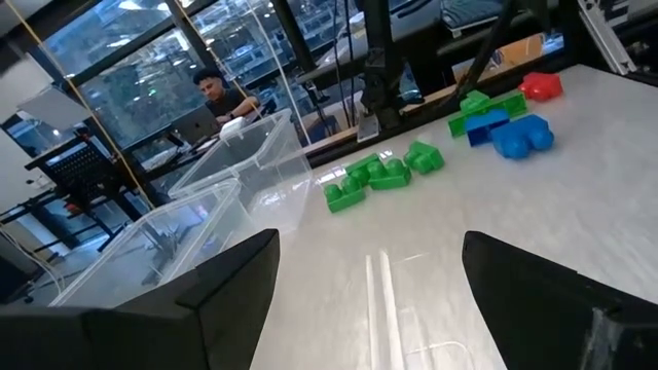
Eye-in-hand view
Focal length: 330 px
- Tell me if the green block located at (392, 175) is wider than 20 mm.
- yep
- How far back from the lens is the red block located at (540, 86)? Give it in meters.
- I'd estimate 0.534 m.
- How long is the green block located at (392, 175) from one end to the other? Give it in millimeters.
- Roughly 64 mm.
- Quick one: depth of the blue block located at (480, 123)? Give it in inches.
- That's 20.0 in.
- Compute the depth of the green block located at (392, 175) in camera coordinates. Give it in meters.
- 0.526 m.
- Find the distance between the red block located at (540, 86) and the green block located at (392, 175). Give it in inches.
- About 11.1 in.
